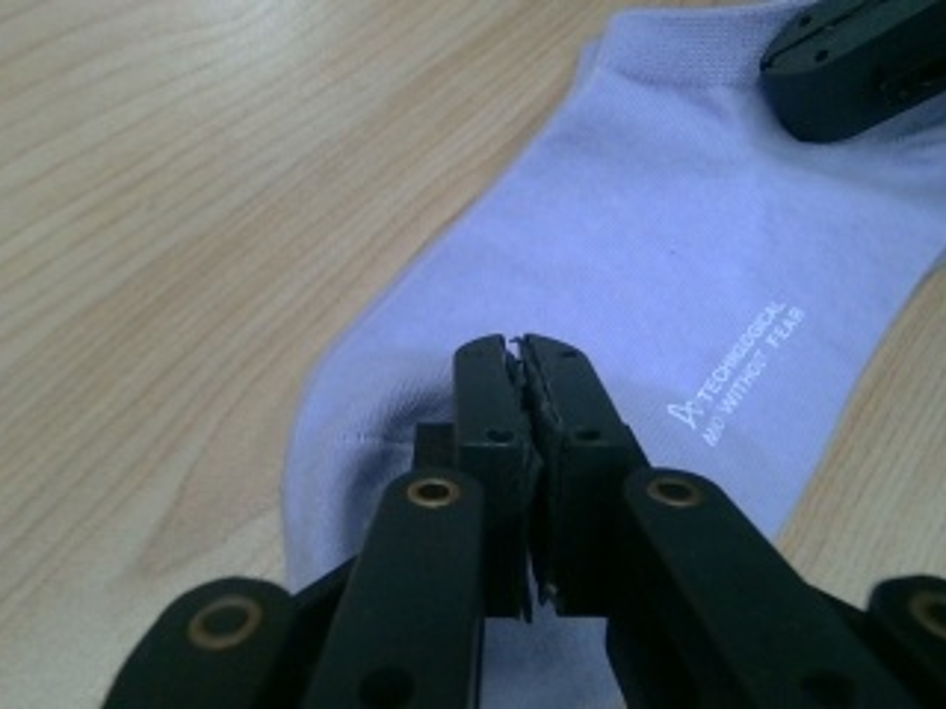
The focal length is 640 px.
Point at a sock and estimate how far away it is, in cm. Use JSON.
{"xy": [696, 243], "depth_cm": 12.5}
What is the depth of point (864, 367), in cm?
13.1
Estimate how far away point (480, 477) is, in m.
0.073
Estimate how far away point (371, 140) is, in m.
0.148
